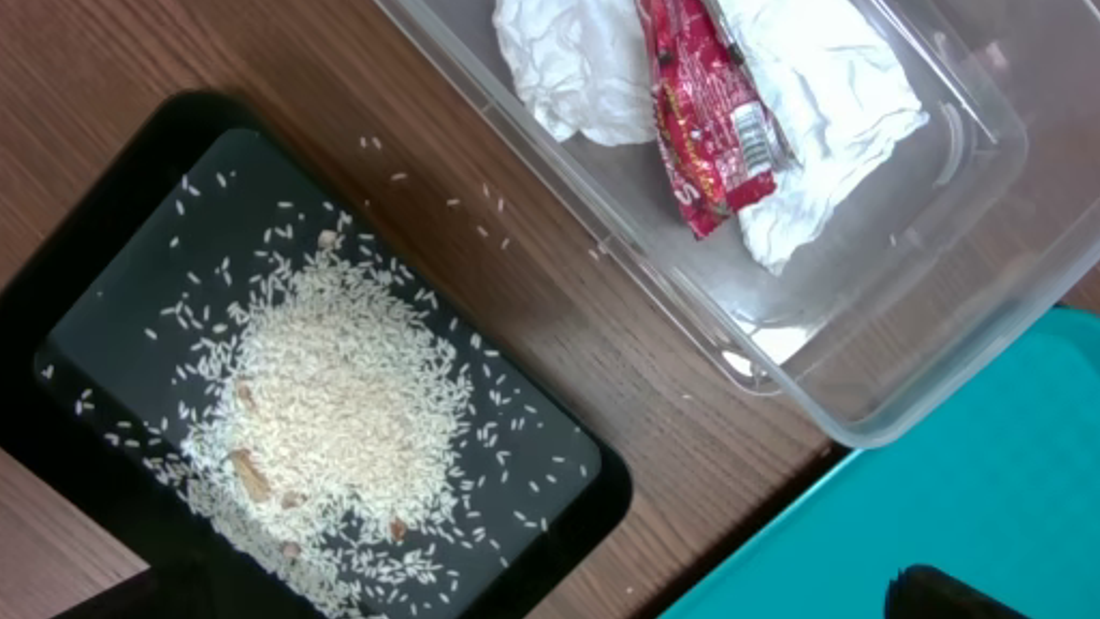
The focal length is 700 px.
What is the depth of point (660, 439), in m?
0.37
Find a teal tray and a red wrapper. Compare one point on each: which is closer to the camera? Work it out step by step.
Teal tray: pixel (1058, 493), depth ≈ 38.3 cm
Red wrapper: pixel (718, 140), depth ≈ 31.7 cm
Comparison: 31.7 < 38.3
Closer to the camera: red wrapper
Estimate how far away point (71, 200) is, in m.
0.33
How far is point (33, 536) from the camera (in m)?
0.36
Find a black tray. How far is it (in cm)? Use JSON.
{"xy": [54, 344], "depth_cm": 34.0}
